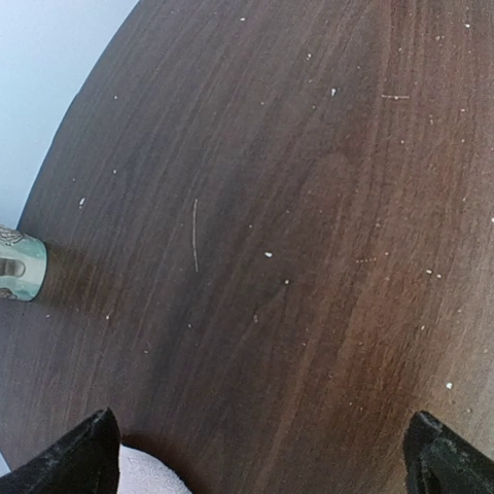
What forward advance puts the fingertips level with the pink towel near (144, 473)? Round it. 0.05 meters.
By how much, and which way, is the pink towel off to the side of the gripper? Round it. 0.08 meters left.
